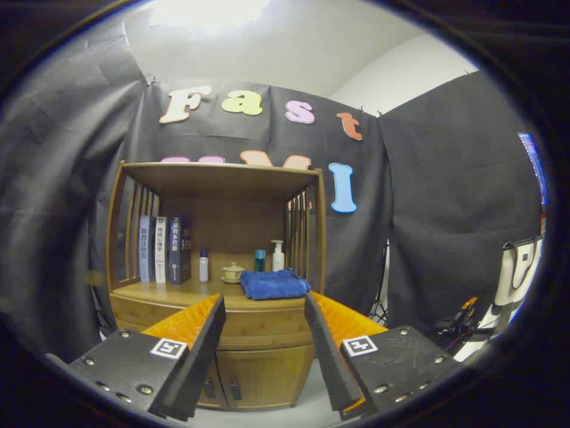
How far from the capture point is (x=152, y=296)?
0.362 metres

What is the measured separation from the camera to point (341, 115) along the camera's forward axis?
1.122 m

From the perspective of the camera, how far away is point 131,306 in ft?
0.986

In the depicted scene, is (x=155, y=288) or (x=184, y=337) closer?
(x=184, y=337)

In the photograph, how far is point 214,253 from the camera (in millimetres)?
709

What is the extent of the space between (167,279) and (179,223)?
0.710 ft

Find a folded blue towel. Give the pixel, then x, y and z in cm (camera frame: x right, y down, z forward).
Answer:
[273,283], at (-2.7, 20.5, 47.0)

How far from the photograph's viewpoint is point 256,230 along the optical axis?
0.770 m

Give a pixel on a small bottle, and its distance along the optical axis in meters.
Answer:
(204, 265), 0.611 meters

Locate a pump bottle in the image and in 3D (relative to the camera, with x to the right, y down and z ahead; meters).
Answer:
(278, 255), at (-0.021, 0.174, 0.690)

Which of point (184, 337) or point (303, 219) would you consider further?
point (303, 219)

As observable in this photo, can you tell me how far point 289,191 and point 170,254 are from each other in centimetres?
45.8

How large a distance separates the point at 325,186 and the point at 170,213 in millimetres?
727

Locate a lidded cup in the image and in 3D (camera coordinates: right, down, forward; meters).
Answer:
(232, 271), at (-0.174, 0.222, 0.608)

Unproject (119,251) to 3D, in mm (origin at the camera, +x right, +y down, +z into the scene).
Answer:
(-707, 180, 597)

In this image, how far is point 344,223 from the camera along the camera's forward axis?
0.945m

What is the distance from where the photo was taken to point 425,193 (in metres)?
0.821

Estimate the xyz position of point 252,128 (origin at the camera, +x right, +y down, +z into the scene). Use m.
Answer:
(-0.157, -0.507, 0.907)

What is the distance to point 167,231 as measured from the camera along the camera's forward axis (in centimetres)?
54.0

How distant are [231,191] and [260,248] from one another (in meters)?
0.286

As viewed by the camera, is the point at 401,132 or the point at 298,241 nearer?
the point at 298,241

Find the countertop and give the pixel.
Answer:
(161, 292)

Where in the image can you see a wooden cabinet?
[215, 238]
